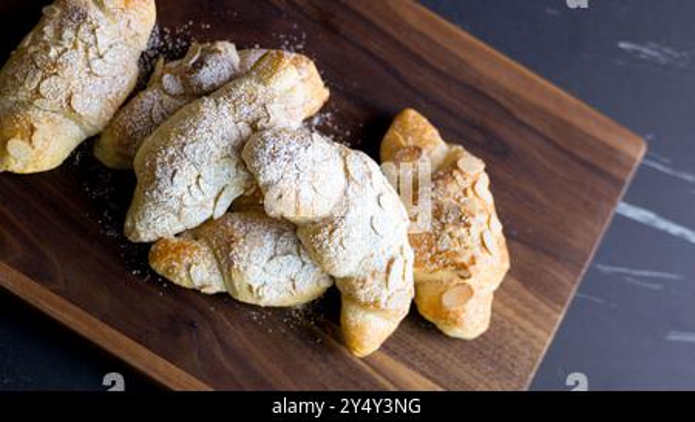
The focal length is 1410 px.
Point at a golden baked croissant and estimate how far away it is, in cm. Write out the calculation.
Pixel: (451, 231)
Endpoints: (416, 112), (476, 336)
Size in pixels = √((476 - 416)² + (336 - 112)²) = 232 px
True size ≈ 12.5 cm
Distance = focal length · true size / size in pixels = 1410 · 12.5 / 232 = 76.0 cm
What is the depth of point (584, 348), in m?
0.86
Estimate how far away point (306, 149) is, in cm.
70.7
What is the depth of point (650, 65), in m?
0.89
